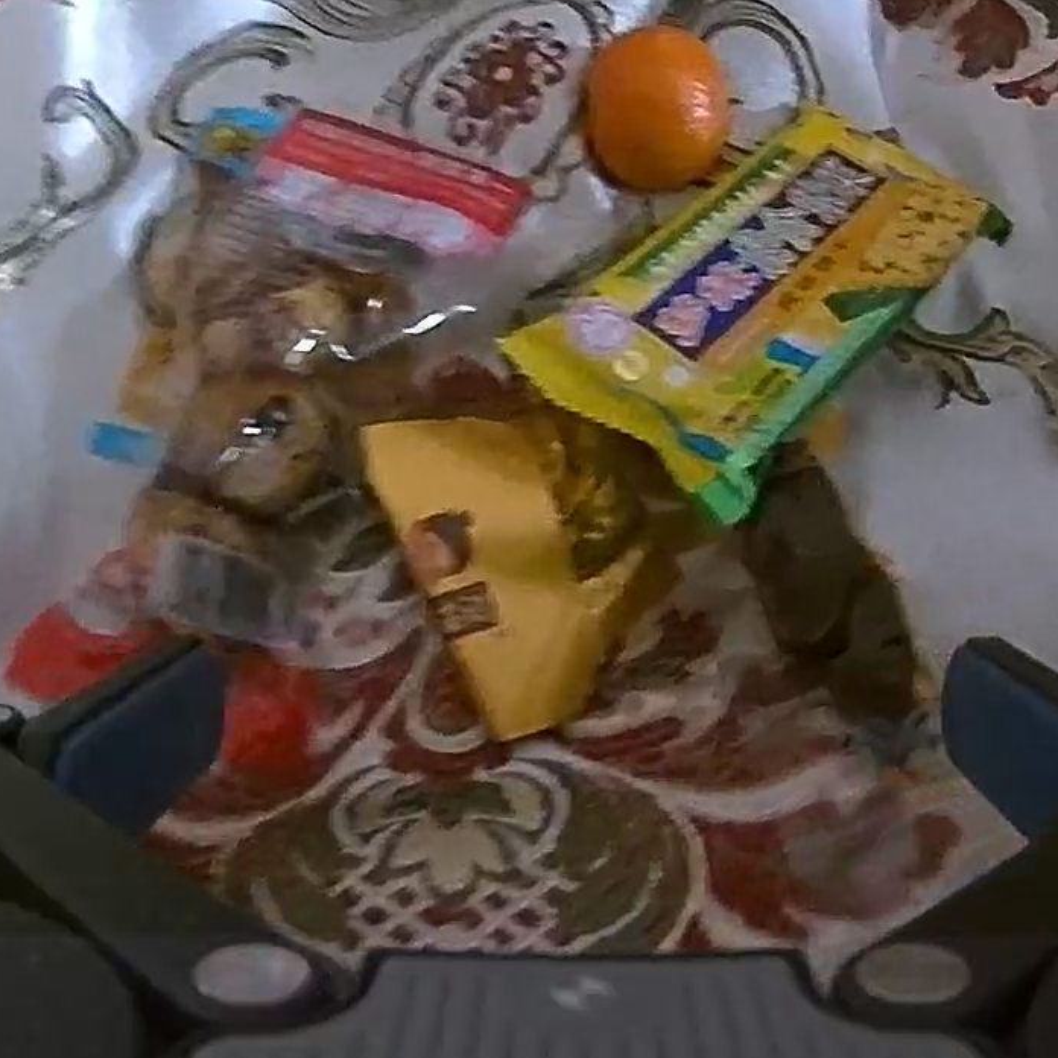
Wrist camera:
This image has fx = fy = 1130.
To bring the yellow box seen at (500, 551) to the yellow-green packet, should the robot move it toward the left or the right side of the image?
Answer:
right
Up or down: where is the yellow box seen at (500, 551) in the image relative to the tangerine?
Answer:
down
Is the tangerine too wide to fit in a gripper that opens to 0.08 metres? Answer yes or no.
Answer:
no
To be placed on the yellow-green packet, does the yellow box seen at (500, 551) have to go down or up in the frame?
Answer:
up
